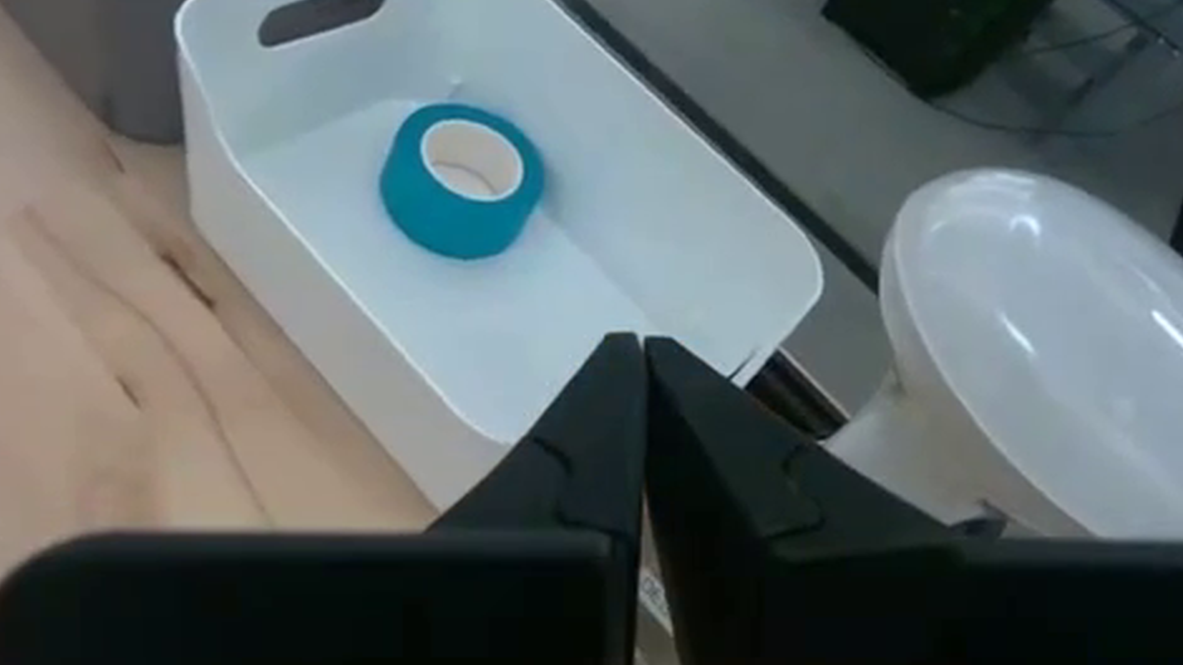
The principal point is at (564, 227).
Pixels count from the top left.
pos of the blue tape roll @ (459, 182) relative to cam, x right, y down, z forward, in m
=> (-0.042, -0.018, 0.326)
